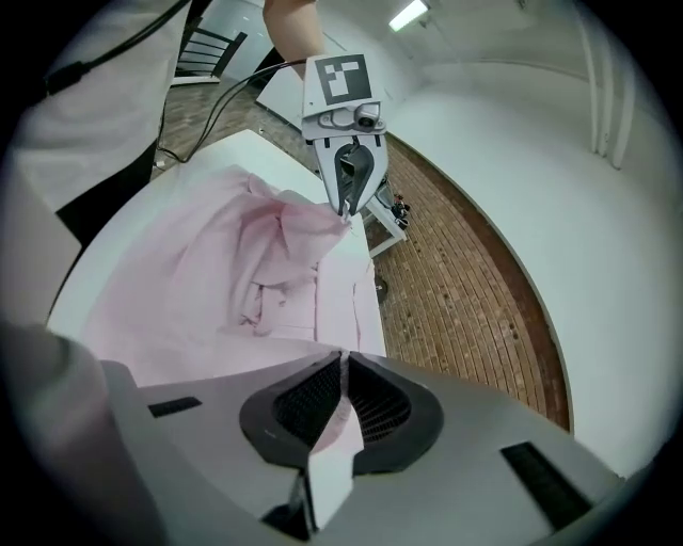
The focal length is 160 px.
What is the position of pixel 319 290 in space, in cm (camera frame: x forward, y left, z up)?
(31.8, 5.2, -3.1)

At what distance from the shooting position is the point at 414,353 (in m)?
1.16

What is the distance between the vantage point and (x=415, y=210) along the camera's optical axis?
161.8 centimetres

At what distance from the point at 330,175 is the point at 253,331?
22.5cm

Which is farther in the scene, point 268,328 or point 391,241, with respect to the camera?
point 391,241

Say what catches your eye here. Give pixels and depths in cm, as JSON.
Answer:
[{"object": "shirt", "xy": [256, 278], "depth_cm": 22.1}]

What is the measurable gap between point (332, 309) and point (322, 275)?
0.248ft

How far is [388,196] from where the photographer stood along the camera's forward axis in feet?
4.06

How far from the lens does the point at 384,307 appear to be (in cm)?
151.5

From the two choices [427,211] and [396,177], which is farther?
[396,177]

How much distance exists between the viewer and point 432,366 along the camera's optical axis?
1.02m

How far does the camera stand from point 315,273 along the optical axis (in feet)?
1.09

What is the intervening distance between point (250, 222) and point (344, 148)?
0.621 ft

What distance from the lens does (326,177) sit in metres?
0.18

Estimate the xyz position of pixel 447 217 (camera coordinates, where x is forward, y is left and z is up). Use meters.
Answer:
(1.323, -0.961, 0.549)

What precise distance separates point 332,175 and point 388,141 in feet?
11.42

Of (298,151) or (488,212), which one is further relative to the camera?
(298,151)

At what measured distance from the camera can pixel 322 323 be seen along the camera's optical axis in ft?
0.94
